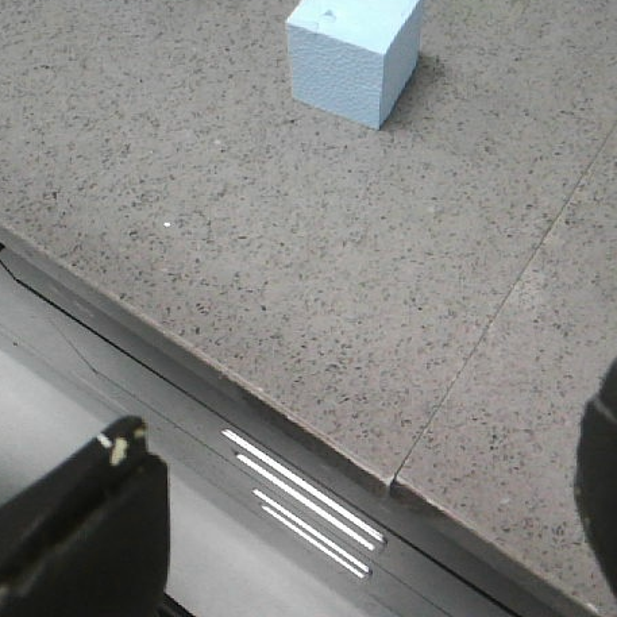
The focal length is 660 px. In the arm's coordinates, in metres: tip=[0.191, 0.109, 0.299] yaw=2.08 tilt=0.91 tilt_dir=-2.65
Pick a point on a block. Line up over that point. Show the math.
Block: at (353, 30)
Spot straight below the gripper: (361, 595)
Gap right in the picture ≈ -0.001 m
Gap up in the picture ≈ 0.269 m
Picture right, in the arm's axes = (cos(yaw), sin(yaw)) = (cos(2.08), sin(2.08)) = (-0.487, 0.873)
Picture up, in the arm's axes = (-sin(yaw), cos(yaw)) = (-0.873, -0.487)
Move = gap right × picture right + gap up × picture up = -0.001 × (-0.487, 0.873) + 0.269 × (-0.873, -0.487) = (-0.234, -0.132) m
Goal = tip + move = (0.191, 0.109) + (-0.234, -0.132) = (-0.043, -0.023) m
Length of the move = √((-0.234)² + (-0.132)²) = 0.269 m
Lined up before the move (within 0.02 m)? 0.269 ≥ 0.02, so no
